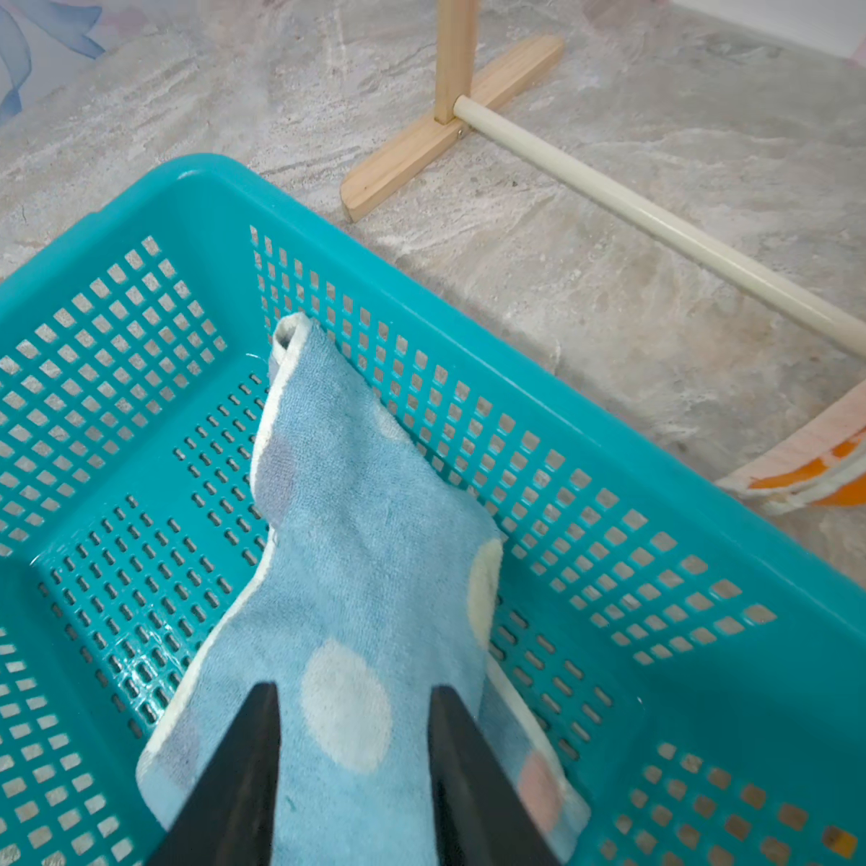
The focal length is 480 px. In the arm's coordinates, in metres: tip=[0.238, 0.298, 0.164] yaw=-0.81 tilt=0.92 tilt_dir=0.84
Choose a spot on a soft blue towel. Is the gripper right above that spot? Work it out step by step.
Soft blue towel: at (360, 618)
Where the gripper would land: (393, 699)
Offset right in the image ~ -0.012 m
Offset up in the image ~ 0.025 m
Image right, in the arm's axes = (cos(yaw), sin(yaw)) = (cos(-0.81), sin(-0.81)) = (0.689, -0.724)
Image up, in the arm's axes = (-sin(yaw), cos(yaw)) = (0.724, 0.689)
Move = offset right * image right + offset up * image up = -0.012 * (0.689, -0.724) + 0.025 * (0.724, 0.689) = (0.010, 0.026) m
Goal = tip + move = (0.238, 0.298) + (0.010, 0.026) = (0.248, 0.324) m
Length of the move = sqrt(0.010**2 + 0.026**2) = 0.028 m
Lined up (within 0.02 m)? 0.028 >= 0.02, so no
